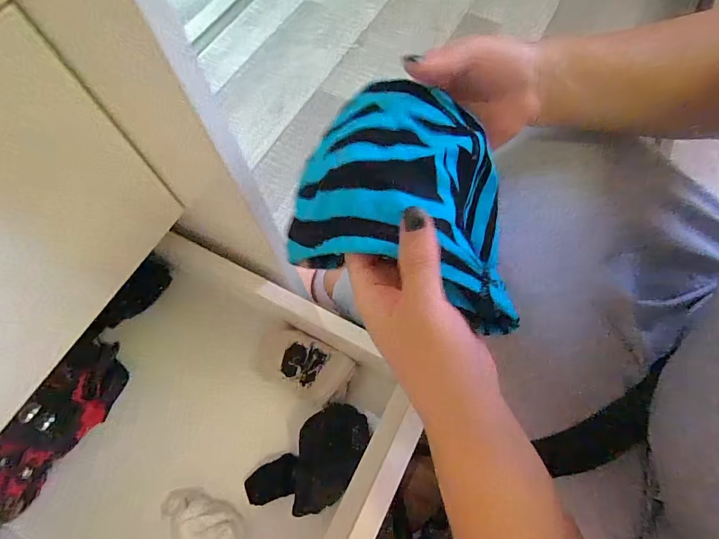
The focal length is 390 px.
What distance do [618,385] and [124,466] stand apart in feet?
1.763

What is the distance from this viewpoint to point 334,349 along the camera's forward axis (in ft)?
1.538

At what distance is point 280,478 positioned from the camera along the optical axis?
0.441 meters

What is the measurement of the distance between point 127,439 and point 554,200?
21.72 inches

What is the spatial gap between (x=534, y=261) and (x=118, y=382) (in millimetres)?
502

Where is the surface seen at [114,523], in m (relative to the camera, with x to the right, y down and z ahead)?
(-0.273, 0.285, 0.446)

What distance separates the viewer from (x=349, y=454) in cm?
42.9

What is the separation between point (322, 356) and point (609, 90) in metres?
0.370

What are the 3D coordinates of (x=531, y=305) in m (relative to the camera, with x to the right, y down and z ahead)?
(0.137, 0.029, 0.301)

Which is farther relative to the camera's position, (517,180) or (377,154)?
(517,180)

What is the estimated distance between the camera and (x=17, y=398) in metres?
0.341

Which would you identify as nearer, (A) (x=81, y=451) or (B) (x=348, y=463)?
(B) (x=348, y=463)

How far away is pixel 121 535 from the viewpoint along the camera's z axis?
44.1cm

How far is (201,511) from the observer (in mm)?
411

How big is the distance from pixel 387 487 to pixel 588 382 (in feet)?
0.574

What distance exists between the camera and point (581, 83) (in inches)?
10.37

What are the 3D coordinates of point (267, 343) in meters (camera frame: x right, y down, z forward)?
(-0.113, 0.094, 0.495)

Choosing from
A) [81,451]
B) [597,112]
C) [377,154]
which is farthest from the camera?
[81,451]

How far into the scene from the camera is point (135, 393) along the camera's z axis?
0.525 m

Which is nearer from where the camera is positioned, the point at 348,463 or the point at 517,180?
the point at 517,180

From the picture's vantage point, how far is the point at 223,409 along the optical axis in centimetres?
49.7

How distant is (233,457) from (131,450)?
5.24 inches

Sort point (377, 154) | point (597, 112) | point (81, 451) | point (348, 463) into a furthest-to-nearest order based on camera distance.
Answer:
point (81, 451) > point (348, 463) > point (597, 112) > point (377, 154)
